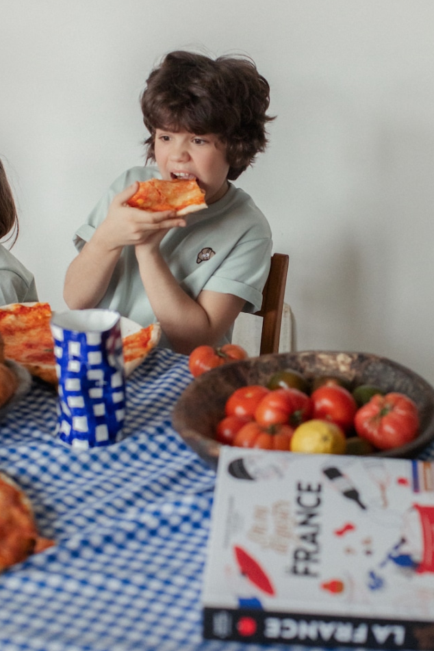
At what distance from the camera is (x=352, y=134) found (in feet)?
7.47

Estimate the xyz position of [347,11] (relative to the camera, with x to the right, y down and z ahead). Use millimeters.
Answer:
(388, -933, 2163)

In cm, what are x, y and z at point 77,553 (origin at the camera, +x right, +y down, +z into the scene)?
(-17, 27, 87)

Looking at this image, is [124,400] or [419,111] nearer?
[124,400]

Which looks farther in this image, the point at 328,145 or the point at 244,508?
the point at 328,145

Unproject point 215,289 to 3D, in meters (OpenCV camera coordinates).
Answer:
(0.00, -0.09, 1.80)

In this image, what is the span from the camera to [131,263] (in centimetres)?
191

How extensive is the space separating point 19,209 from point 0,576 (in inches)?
89.1

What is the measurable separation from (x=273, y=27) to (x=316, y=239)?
69cm

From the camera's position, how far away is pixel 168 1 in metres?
2.42

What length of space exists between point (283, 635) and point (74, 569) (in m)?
0.26

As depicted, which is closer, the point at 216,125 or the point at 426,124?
the point at 216,125

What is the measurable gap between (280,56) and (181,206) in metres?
0.97

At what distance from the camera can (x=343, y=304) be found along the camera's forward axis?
8.23 feet

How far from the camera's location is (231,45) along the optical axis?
235cm

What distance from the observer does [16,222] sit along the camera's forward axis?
2.81m

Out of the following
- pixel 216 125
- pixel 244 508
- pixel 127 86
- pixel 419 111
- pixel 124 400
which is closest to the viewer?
pixel 244 508

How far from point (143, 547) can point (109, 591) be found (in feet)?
0.29

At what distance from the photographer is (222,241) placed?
1.86 meters

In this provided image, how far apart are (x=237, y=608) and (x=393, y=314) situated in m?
1.85

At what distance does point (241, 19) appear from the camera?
2317 mm

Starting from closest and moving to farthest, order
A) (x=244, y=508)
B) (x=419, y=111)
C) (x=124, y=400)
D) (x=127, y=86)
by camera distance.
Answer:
1. (x=244, y=508)
2. (x=124, y=400)
3. (x=419, y=111)
4. (x=127, y=86)

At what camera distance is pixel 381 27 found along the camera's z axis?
2.13m
